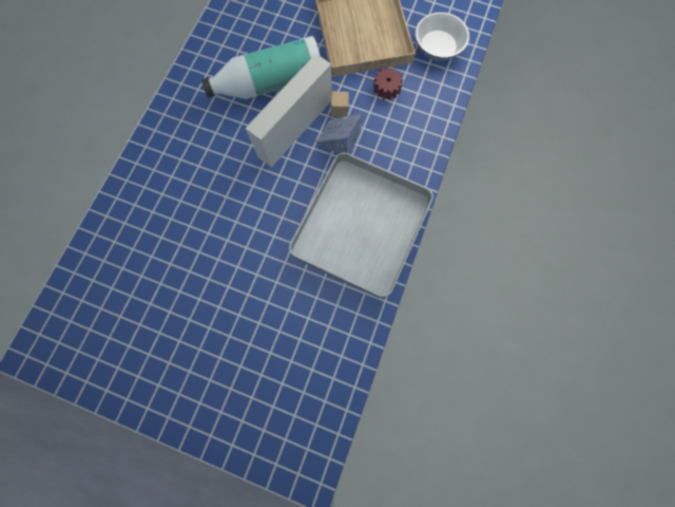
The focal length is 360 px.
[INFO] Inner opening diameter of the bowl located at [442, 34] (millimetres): 89
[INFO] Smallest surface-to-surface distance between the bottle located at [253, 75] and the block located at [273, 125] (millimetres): 9
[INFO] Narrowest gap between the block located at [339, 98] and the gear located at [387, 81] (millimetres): 51
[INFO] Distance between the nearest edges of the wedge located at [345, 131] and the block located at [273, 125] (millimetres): 21
